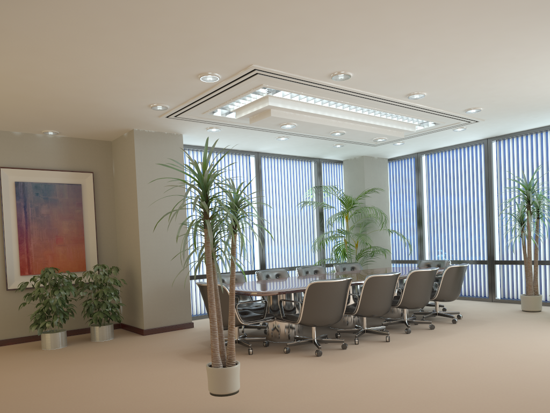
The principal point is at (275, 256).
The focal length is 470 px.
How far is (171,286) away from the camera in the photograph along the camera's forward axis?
7286 mm

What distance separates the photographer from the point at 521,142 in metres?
8.44

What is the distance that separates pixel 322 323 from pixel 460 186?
18.0ft

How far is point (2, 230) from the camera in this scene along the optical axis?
671 cm

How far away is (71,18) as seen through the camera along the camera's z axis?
3.56 m

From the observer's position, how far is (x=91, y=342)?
665 centimetres

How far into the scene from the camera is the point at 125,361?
5474 mm

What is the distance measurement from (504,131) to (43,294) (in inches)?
310

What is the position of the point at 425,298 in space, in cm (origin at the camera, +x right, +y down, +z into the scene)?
(204, 56, 640)

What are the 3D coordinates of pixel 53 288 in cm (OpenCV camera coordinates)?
(-302, 43, 646)

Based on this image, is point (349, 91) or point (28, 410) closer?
point (28, 410)

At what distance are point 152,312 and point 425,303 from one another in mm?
3943

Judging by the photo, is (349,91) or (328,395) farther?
(349,91)

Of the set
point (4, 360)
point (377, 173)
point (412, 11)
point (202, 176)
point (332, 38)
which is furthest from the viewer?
point (377, 173)

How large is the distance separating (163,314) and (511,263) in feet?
20.3

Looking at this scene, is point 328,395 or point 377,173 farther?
point 377,173

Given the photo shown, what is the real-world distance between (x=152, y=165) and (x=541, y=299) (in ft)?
21.2

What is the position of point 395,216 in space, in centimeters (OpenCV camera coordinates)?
(272, -90, 1068)

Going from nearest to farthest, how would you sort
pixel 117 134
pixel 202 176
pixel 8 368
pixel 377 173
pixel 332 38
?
pixel 202 176
pixel 332 38
pixel 8 368
pixel 117 134
pixel 377 173

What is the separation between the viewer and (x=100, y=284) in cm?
694

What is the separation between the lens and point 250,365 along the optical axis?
5011 millimetres

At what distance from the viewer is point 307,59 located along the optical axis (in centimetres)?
459

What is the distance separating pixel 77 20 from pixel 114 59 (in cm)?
76
